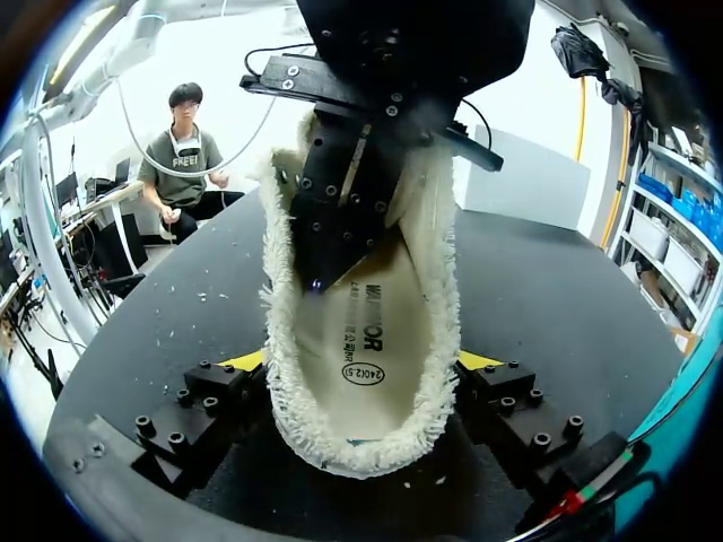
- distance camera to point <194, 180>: 1.01 m
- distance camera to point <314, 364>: 0.09 m
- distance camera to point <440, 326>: 0.08 m
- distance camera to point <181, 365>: 0.10 m
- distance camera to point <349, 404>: 0.08 m
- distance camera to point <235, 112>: 1.13 m
